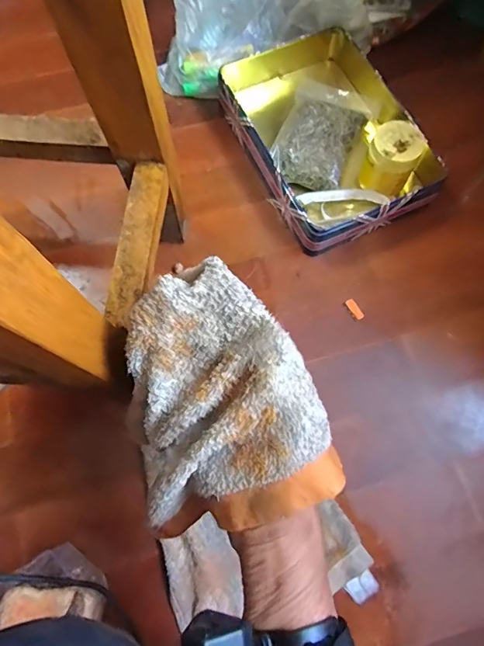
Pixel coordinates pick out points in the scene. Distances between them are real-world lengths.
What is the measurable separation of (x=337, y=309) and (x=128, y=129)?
0.999 feet

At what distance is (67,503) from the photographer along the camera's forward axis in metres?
0.452

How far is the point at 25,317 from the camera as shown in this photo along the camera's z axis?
0.178 meters

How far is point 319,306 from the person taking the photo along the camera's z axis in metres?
0.525

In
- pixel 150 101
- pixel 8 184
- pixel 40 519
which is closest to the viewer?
pixel 150 101

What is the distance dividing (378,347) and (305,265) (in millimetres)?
133

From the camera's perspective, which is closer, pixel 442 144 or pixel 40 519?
pixel 40 519

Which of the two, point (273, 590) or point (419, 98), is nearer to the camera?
point (273, 590)

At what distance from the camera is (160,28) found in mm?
676

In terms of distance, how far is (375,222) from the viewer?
0.525 metres

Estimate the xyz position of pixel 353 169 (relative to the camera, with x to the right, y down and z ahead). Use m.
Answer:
(0.151, -0.208, 0.588)

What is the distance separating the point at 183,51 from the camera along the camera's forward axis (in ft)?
1.924

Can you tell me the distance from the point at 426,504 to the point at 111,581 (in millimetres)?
334

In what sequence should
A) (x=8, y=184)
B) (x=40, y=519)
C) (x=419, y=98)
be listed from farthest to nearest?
(x=419, y=98), (x=8, y=184), (x=40, y=519)

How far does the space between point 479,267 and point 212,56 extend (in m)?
0.446

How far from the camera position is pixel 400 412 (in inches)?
18.96

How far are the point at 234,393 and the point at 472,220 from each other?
46.8cm

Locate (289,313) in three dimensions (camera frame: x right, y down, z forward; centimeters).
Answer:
(5.8, -1.2, 52.4)

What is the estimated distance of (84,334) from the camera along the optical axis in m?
0.237

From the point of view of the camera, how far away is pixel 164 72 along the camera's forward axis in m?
0.605

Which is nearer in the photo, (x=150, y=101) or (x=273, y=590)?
(x=273, y=590)

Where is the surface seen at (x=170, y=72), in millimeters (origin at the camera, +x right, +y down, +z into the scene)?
(-100, -348, 602)

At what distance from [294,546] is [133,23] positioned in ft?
1.091
